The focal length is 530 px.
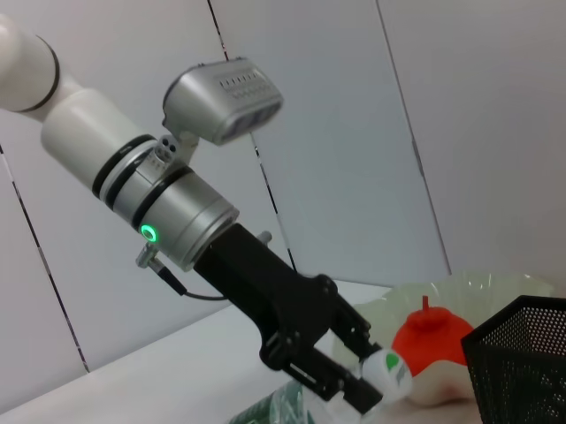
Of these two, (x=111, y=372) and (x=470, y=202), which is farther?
(x=111, y=372)

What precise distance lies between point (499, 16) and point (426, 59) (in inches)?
3.94

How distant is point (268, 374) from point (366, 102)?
1.195 ft

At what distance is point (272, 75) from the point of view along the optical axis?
2.837 ft

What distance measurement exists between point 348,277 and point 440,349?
42.9 cm

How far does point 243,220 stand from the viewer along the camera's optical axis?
38.82 inches

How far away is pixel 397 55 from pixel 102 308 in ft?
1.967

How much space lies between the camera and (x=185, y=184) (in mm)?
359

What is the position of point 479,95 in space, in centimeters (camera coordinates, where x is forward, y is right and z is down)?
(55.2, 19.5, -12.1)

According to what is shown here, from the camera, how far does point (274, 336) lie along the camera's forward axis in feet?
1.111

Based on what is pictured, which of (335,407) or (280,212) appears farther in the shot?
(280,212)

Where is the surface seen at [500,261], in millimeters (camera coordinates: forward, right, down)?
(603, 237, 54)

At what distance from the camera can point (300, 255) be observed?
100.0 cm

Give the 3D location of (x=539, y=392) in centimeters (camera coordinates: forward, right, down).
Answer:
(30.2, 14.0, 10.0)

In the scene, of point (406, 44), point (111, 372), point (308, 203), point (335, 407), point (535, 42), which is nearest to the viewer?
point (335, 407)

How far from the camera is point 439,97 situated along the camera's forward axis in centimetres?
59.5

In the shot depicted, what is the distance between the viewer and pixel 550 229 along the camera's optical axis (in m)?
0.536

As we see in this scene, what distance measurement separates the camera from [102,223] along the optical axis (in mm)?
872

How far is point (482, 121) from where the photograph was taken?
0.560 meters

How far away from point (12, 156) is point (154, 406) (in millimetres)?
438

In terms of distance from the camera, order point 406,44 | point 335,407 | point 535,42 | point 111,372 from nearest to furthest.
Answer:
point 335,407 → point 535,42 → point 406,44 → point 111,372

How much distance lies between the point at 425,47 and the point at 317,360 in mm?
395
